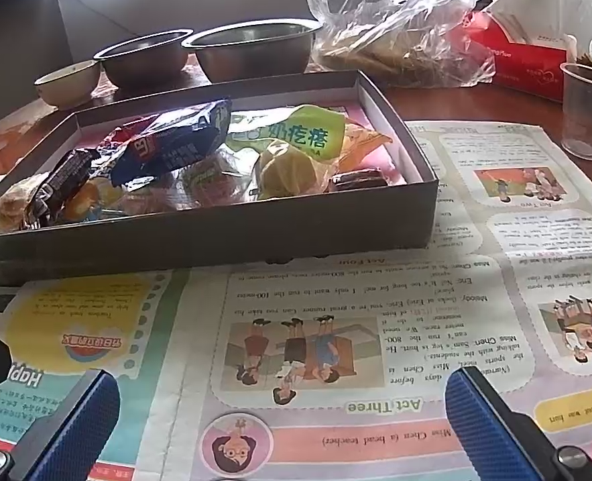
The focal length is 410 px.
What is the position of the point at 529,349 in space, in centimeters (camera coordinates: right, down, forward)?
(10.5, 4.8, 15.9)

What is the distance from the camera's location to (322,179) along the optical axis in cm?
23.2

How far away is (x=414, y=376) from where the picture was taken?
0.16m

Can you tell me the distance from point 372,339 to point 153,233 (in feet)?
0.39

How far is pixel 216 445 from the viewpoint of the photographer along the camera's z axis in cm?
13.9

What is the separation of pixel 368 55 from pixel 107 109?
296mm

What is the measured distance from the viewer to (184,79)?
576 mm

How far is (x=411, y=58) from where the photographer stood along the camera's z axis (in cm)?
42.7

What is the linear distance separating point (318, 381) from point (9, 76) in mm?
1236

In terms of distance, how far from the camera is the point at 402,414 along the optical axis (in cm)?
14.4

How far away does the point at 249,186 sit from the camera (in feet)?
0.74

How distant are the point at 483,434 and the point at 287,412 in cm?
8.3

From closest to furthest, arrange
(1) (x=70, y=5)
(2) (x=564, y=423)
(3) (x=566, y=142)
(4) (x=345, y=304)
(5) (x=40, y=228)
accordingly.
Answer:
(2) (x=564, y=423) → (4) (x=345, y=304) → (5) (x=40, y=228) → (3) (x=566, y=142) → (1) (x=70, y=5)

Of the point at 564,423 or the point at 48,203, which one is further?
the point at 48,203

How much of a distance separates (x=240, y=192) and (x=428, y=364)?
0.436ft

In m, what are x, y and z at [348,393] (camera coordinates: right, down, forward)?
(0.021, 0.060, 0.154)

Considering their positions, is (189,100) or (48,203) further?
(189,100)

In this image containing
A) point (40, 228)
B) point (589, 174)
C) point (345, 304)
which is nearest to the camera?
point (345, 304)

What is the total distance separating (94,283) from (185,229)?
0.07 meters

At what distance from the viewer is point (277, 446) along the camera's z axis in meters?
0.14

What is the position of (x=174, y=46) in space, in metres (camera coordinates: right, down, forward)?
(-0.179, -0.291, 0.549)

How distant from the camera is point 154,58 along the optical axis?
0.54 metres

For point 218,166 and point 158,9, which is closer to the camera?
point 218,166
